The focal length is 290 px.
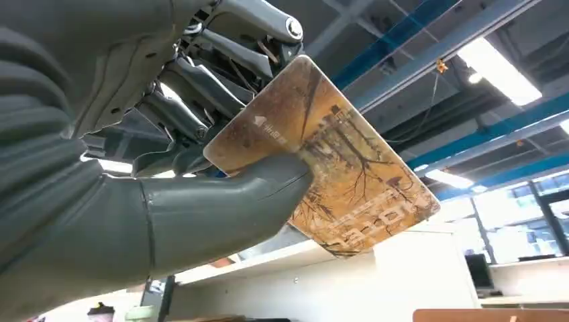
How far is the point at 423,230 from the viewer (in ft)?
1.48

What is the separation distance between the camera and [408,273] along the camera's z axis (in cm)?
40.2
